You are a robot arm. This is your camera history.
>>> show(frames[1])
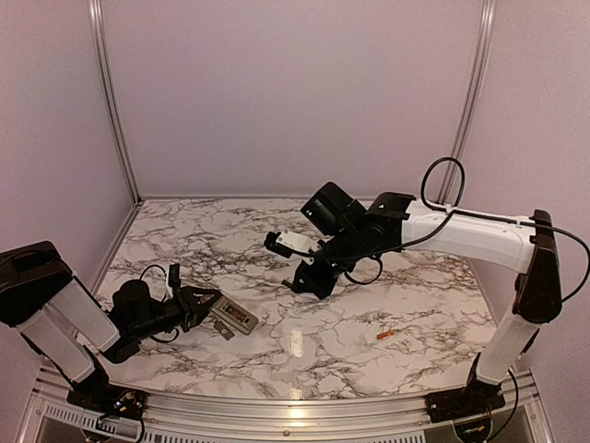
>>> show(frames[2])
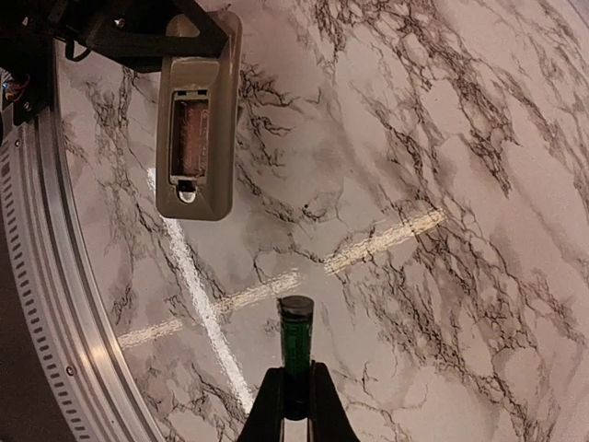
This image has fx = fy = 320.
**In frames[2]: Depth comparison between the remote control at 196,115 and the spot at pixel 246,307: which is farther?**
The spot at pixel 246,307

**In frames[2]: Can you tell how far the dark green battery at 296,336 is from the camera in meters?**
Approx. 0.086 m

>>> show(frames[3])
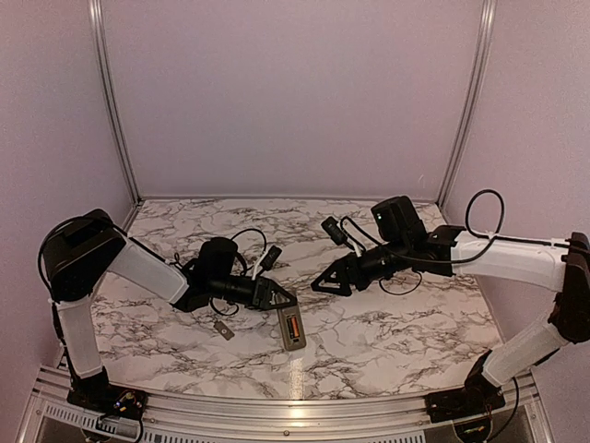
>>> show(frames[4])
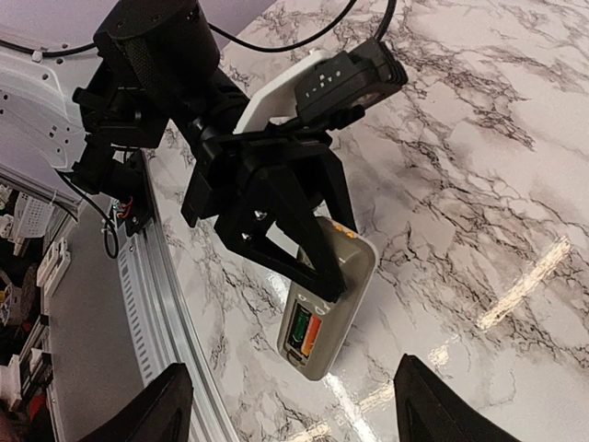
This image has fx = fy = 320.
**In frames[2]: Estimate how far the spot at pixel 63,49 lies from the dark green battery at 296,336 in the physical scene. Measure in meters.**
Approx. 0.446 m

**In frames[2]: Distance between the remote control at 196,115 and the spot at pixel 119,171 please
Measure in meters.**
Approx. 0.141 m

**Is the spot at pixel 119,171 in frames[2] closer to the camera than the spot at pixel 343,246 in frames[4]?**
No

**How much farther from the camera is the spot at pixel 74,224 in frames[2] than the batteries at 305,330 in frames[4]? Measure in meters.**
0.062 m

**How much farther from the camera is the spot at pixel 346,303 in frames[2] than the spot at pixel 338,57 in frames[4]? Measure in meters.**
0.118 m

